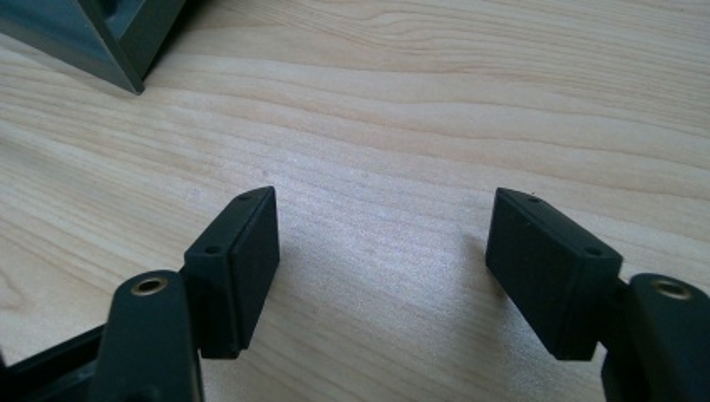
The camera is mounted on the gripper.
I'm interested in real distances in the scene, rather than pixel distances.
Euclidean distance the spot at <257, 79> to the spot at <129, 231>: 2.8 in
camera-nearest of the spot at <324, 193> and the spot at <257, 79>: the spot at <324, 193>
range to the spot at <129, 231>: 4.4 in
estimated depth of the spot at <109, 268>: 4.1 in
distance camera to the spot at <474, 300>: 4.0 in
